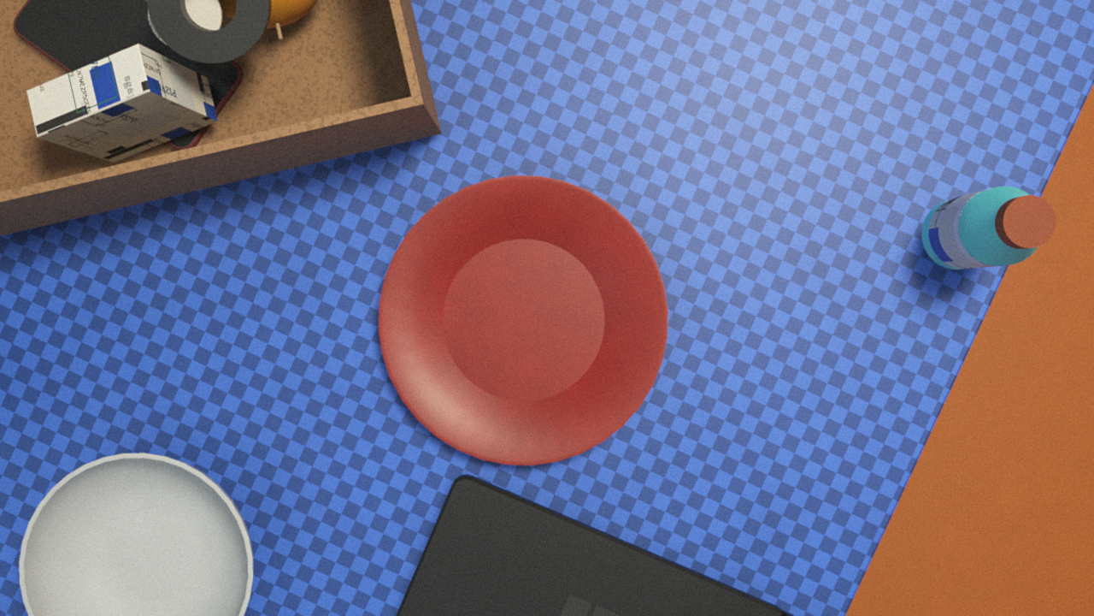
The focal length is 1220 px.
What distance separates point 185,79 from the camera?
0.760 metres

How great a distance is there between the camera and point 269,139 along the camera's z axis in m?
0.691

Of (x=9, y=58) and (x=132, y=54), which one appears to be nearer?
(x=132, y=54)

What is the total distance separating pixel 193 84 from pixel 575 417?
0.324 meters

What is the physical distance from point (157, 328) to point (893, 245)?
0.494m

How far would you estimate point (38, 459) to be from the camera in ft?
2.662

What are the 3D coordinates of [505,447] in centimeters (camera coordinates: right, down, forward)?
(-2.7, 9.1, 79.7)

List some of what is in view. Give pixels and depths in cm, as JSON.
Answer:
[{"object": "bowl", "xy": [137, 543], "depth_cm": 80.8}, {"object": "bottle", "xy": [987, 228], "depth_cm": 71.0}]

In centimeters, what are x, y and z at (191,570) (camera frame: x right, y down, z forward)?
(-23.6, 17.4, 80.8)

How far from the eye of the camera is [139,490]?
804 millimetres

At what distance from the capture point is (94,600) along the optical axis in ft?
2.632

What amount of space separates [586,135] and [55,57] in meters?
0.353

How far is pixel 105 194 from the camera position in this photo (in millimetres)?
746

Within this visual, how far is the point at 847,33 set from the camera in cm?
81.1

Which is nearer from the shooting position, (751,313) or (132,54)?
(132,54)

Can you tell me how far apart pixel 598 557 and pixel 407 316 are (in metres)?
0.202

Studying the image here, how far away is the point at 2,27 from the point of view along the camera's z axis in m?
0.808
